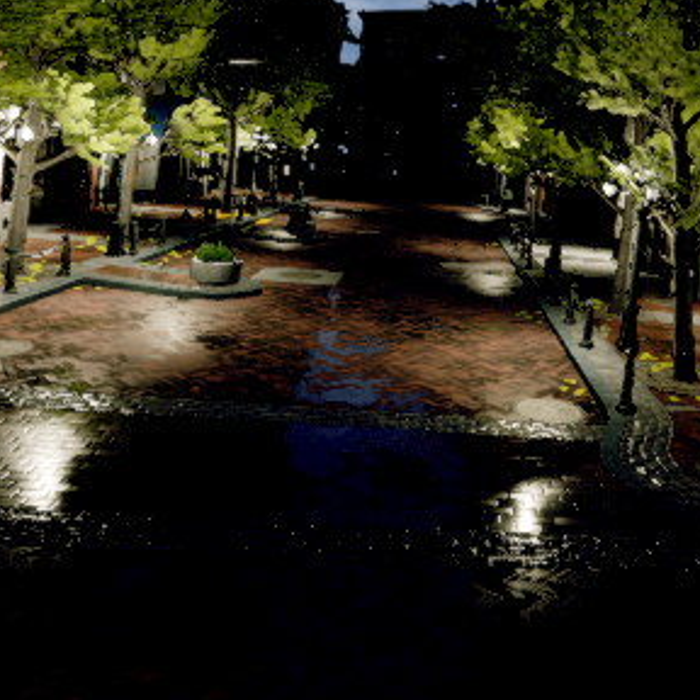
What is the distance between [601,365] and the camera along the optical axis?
12.9 metres

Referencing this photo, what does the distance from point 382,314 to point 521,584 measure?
33.6 ft

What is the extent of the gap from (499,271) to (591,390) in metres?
12.4

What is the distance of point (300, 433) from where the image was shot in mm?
9937

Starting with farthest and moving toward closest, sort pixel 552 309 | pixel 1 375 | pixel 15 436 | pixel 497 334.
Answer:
pixel 552 309 → pixel 497 334 → pixel 1 375 → pixel 15 436

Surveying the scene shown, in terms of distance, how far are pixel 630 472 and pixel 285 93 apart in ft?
84.4

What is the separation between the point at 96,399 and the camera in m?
10.9

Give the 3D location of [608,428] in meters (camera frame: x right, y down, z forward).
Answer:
(3.36, 1.03, 10.00)

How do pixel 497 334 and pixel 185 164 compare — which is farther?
pixel 185 164

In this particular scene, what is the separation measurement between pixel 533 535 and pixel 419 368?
5534 mm

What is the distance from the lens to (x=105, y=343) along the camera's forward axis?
13510 mm

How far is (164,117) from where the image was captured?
23.6 metres

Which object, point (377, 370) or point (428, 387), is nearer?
point (428, 387)

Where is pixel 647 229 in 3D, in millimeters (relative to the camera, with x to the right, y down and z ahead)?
(10136, -3923, 25013)

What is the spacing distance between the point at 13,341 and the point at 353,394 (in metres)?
5.46

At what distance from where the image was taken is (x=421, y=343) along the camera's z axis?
14409 millimetres

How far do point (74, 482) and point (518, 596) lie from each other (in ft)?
14.5

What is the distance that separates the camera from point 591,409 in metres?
11.1

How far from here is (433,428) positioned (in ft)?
33.5

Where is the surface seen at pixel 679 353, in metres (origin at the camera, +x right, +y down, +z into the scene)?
(5.31, 0.13, 12.07)

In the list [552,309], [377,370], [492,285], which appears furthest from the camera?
[492,285]

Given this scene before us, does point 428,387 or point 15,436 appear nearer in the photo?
point 15,436

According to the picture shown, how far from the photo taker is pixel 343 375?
12.3 metres
